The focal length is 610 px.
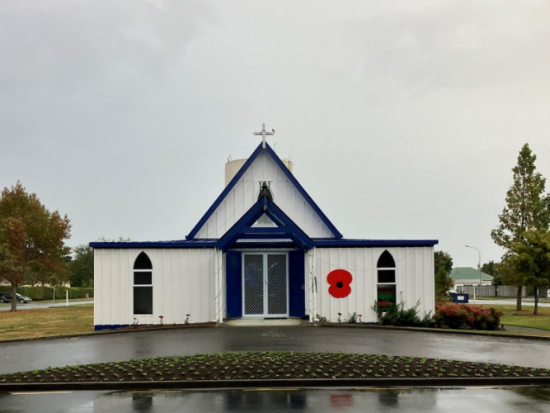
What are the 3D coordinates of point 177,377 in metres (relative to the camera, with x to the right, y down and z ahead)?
(-1.89, 3.32, 11.80)

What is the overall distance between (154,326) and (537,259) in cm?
2223

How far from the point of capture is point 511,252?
39126 mm

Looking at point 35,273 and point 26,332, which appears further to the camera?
point 35,273

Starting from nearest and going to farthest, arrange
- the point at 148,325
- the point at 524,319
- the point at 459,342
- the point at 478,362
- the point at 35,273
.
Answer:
1. the point at 478,362
2. the point at 459,342
3. the point at 148,325
4. the point at 524,319
5. the point at 35,273

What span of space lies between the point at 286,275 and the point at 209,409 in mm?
14537

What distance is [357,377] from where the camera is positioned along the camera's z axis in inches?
464

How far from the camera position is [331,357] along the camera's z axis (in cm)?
1390

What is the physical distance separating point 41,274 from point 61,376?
121ft

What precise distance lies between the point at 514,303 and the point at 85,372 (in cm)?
4899

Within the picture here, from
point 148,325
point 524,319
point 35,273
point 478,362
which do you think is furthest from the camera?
point 35,273

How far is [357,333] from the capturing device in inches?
773

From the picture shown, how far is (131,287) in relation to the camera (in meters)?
23.1

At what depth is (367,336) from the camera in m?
18.7

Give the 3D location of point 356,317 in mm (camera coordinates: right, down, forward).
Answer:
(3098, 4210, 23028)

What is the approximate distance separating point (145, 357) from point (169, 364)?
1.88 m

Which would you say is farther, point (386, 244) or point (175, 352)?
point (386, 244)

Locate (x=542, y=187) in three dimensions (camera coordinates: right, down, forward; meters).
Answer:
(17.61, -1.28, 39.92)

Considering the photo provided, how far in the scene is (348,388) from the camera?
1128 cm

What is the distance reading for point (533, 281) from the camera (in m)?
33.6

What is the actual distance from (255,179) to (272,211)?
220 inches

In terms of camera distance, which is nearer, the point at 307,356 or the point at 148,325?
the point at 307,356

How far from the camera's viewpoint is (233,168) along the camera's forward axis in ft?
111
